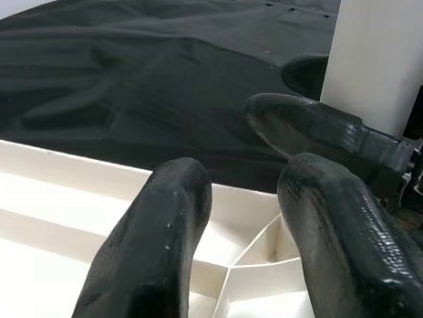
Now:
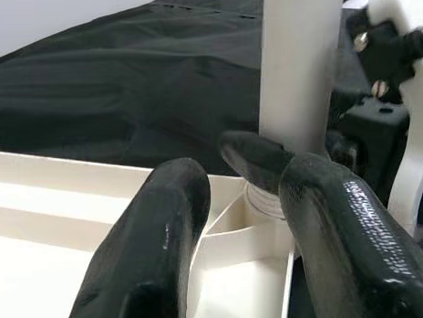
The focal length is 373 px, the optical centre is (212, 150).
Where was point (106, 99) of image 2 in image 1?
[83, 81]
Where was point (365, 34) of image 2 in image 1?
moved
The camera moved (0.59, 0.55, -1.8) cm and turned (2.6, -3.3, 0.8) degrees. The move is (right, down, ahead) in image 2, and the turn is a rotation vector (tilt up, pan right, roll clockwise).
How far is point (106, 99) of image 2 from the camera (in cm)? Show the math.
In image 1: (83, 81)
Lens distortion: small
Without the rotation = (83, 81) rotated by (-2.6, 3.3, -0.8) degrees = (107, 101)
Shift in y = 101 - 99 = 2 px, too small to triangulate
Depth ≈ 40.6 cm
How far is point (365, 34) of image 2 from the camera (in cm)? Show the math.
In image 1: it moved, so can't triangulate
Depth ≈ 14.1 cm
